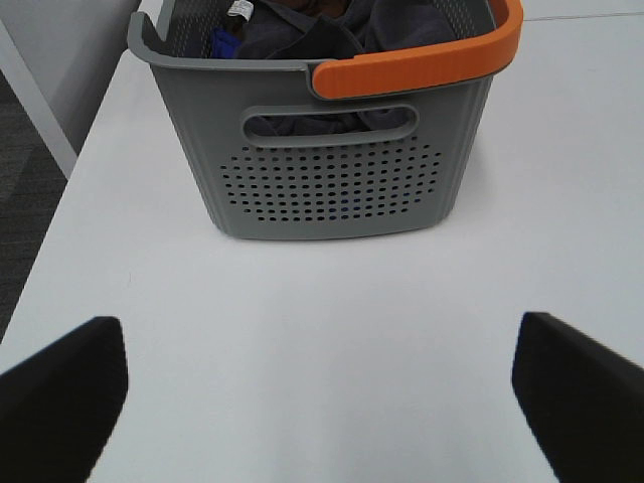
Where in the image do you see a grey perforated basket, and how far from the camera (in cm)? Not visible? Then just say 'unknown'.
column 332, row 192, 39.7 centimetres
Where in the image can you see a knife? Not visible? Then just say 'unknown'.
unknown
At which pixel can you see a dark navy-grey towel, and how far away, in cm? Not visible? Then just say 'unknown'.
column 403, row 24, 51.2 centimetres
